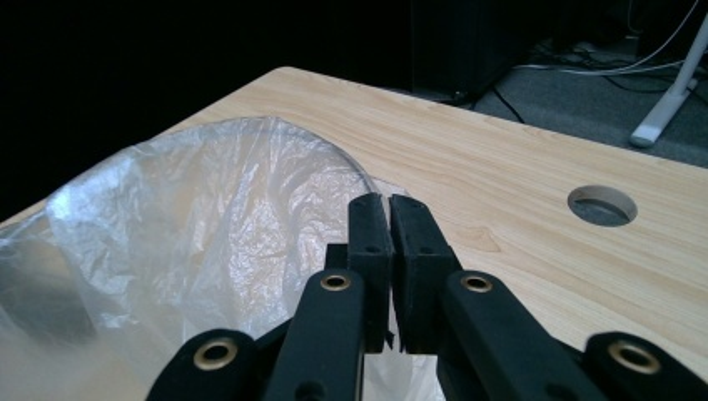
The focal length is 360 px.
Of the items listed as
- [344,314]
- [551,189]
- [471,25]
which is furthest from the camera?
[471,25]

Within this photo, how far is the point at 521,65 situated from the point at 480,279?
6.658 ft

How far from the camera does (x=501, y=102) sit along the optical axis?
5.230 feet

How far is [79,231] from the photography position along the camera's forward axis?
0.599 ft

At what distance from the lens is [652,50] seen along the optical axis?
151.7cm

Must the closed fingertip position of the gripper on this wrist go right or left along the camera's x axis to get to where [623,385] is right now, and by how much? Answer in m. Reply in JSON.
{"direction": "right", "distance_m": 0.028}

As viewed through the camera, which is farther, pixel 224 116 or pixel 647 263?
pixel 224 116

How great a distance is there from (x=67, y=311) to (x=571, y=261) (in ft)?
1.07

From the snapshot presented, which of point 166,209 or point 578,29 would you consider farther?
point 578,29

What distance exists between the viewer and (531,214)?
0.31m

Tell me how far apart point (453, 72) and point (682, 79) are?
0.83 m

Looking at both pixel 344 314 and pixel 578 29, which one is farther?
pixel 578 29

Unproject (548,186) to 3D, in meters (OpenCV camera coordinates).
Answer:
(0.178, -0.013, 0.330)

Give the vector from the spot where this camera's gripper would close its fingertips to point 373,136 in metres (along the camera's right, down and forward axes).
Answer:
(0.015, -0.084, 0.331)

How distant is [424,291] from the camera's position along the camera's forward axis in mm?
76

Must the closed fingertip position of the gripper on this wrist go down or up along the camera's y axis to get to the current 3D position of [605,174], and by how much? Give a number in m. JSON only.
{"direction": "up", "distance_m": 0.030}

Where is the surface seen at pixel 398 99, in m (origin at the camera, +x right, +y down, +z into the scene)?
(0.062, -0.138, 0.499)

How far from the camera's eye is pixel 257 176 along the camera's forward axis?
0.21m

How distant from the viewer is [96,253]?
18.4 centimetres

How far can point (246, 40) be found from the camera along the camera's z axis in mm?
1182

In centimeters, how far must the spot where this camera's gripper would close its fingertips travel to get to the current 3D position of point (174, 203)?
14.5

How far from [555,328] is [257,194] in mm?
210

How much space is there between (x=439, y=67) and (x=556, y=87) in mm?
570

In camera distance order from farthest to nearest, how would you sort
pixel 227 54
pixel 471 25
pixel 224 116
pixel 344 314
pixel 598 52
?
pixel 598 52, pixel 471 25, pixel 227 54, pixel 224 116, pixel 344 314

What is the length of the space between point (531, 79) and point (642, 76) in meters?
0.43

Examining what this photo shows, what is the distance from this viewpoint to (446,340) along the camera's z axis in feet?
0.24

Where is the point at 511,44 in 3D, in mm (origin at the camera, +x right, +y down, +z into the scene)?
(706, -695, 1609)
